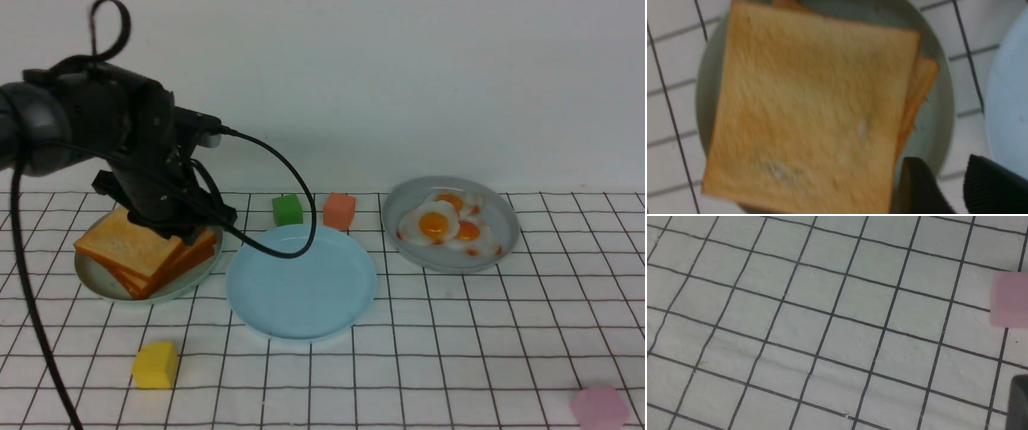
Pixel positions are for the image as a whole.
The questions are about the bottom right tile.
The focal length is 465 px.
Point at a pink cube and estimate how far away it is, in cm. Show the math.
Position in the image: (1018, 299)
Edges: (1017, 328), (1020, 272)
Span in the image = √((1020 - 1017)² + (328 - 272)²) = 56 px
True span ≈ 4.6 cm
Distance from the camera = focal length × true span / span in the image = 465 × 4.6 / 56 = 38.2 cm
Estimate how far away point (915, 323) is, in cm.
39.4
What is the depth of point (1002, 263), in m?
0.408
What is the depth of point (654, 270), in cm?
45.1
